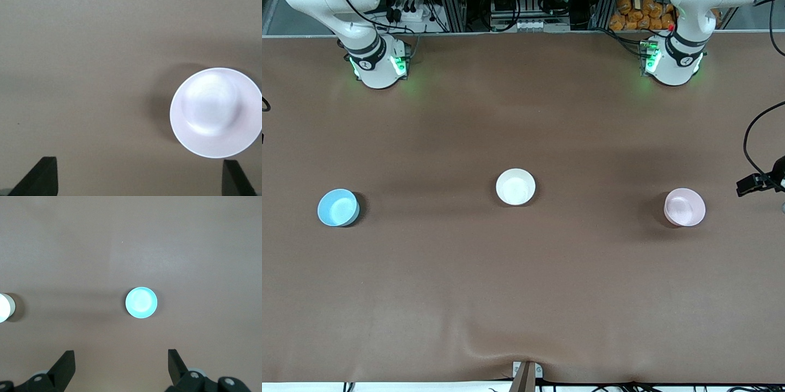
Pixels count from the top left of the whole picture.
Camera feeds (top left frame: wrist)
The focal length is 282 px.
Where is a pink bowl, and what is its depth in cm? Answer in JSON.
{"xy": [216, 112], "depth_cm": 39.6}
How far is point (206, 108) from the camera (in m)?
0.395
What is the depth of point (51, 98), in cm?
39.7
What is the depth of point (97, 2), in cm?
37.0
